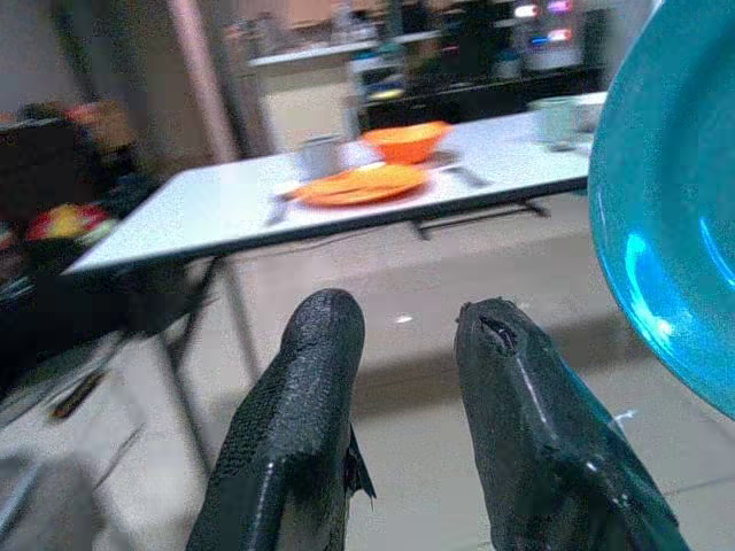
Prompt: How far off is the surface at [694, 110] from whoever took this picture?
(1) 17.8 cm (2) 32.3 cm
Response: 1

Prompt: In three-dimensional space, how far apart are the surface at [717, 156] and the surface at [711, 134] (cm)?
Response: 0.9 cm.

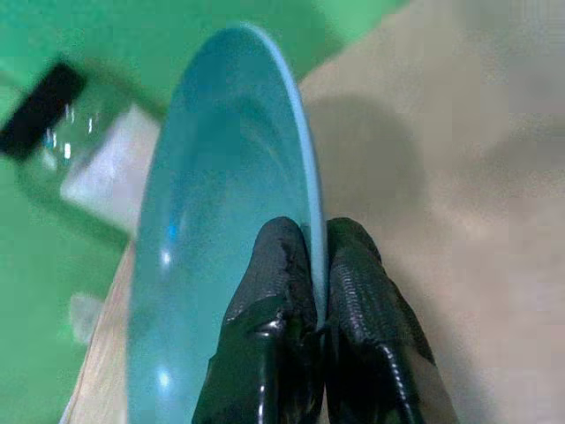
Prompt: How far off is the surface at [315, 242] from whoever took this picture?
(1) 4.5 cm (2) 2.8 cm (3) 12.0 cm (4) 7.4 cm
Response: 4

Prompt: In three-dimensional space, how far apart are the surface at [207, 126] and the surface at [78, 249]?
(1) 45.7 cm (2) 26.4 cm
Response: 2

